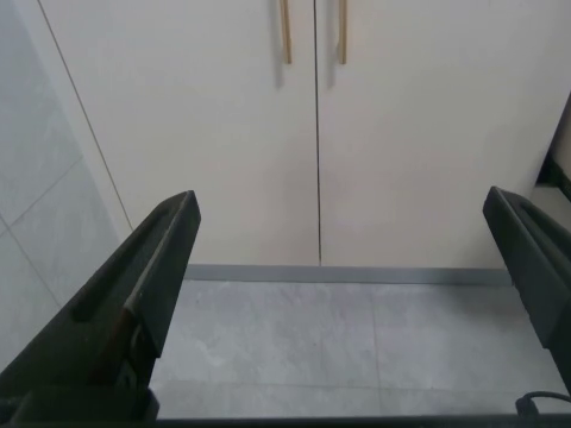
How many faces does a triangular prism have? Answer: Five
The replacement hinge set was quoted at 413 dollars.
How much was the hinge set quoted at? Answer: 413 dollars
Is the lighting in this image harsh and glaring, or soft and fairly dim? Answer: Soft and fairly dim
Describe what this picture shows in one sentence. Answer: Two dark gripper fingers frame a view of a closed white double-door cupboard with gold-coloured handles, standing on a grey tiled floor.
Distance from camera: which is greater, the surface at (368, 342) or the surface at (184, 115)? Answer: Of the surface at (368, 342) and the surface at (184, 115), the more remote from the camera is the surface at (368, 342).
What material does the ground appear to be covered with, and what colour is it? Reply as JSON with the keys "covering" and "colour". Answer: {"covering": "tiles", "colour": "grey"}
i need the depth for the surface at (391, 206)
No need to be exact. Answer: The estimated depth of the surface at (391, 206) from the camera is 752 mm.
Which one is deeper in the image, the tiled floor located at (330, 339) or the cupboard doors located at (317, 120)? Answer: Checking the cupboard doors located at (317, 120) against the tiled floor located at (330, 339), the farther from the camera turns out to be the tiled floor.
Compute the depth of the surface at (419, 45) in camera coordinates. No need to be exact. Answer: Looking through the camera, the surface at (419, 45) is about 561 mm away.
